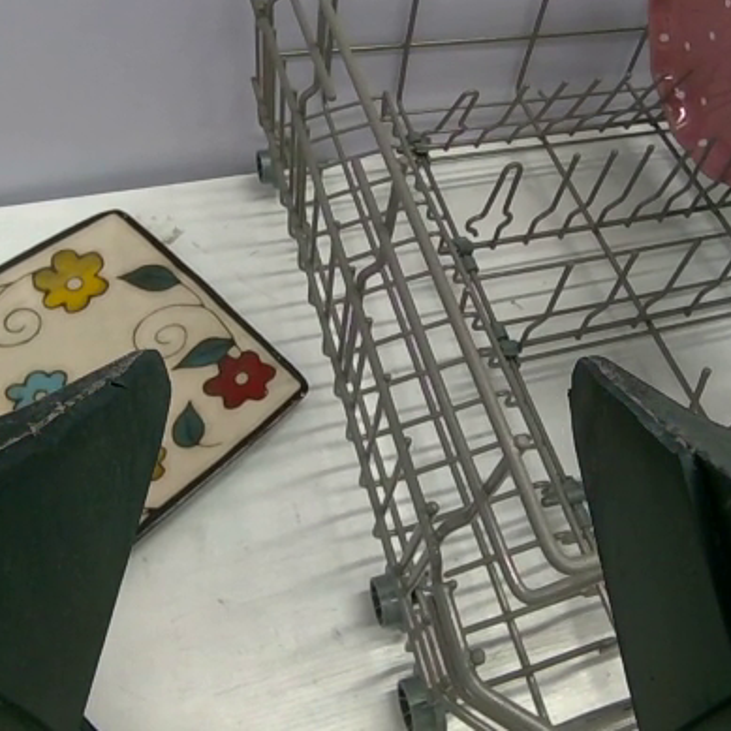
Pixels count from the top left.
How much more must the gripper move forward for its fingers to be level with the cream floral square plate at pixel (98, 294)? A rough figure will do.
23 centimetres.
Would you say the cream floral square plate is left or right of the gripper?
Looks like left.
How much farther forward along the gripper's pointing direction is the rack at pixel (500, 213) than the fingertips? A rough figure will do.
It's 33 centimetres.
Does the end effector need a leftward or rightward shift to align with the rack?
Right, as far as I can tell.
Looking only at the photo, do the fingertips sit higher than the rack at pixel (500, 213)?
No.
